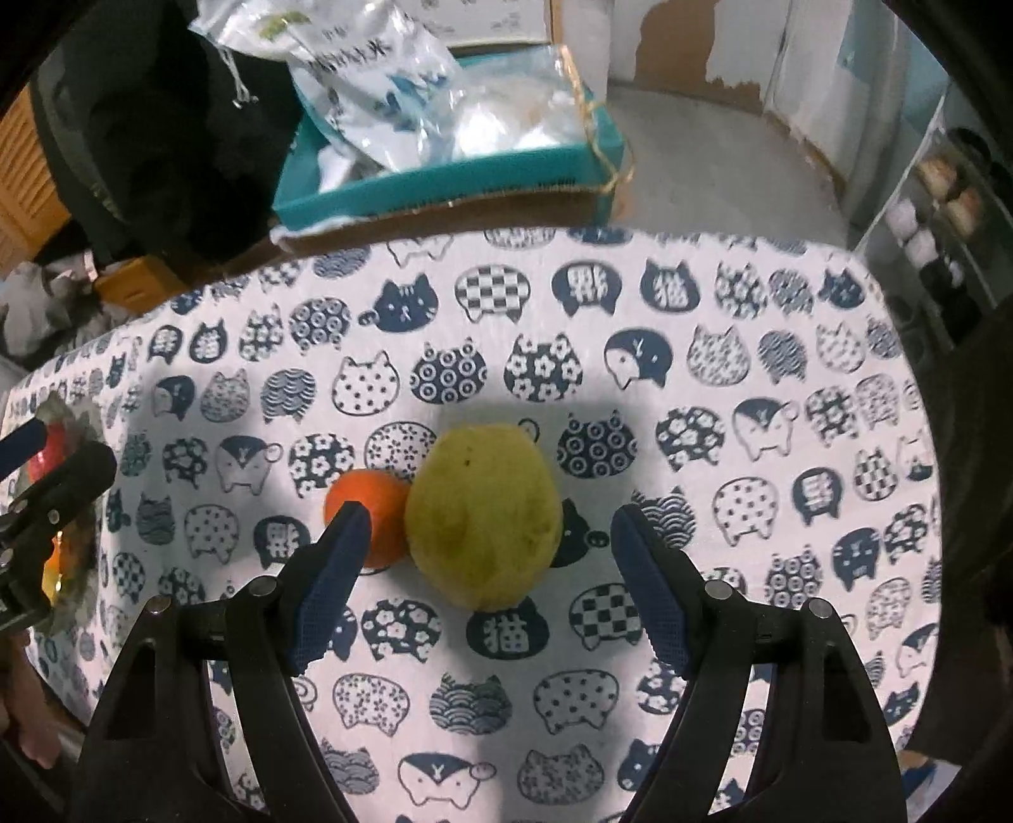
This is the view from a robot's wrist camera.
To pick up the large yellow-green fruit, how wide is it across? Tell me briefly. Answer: Looks like 0.060 m.
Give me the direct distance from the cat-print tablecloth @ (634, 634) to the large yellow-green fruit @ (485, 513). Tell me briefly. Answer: 0.106 m
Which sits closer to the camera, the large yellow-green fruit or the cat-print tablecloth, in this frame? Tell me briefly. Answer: The large yellow-green fruit, by the look of it.
